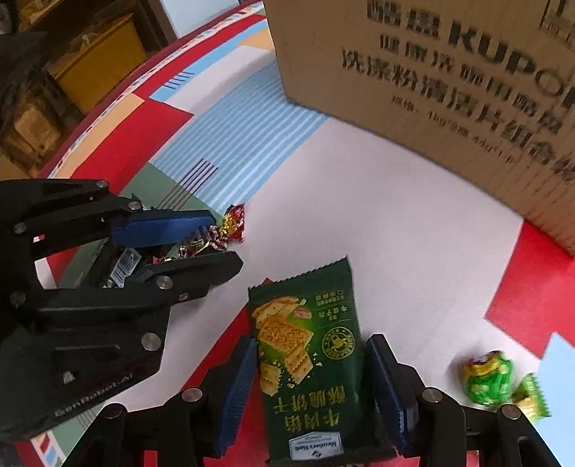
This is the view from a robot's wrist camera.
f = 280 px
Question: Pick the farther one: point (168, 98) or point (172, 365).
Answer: Point (168, 98)

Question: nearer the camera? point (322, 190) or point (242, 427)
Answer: Point (242, 427)

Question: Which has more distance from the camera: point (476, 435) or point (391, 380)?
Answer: Point (391, 380)

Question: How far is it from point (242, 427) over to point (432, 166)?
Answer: 181 mm

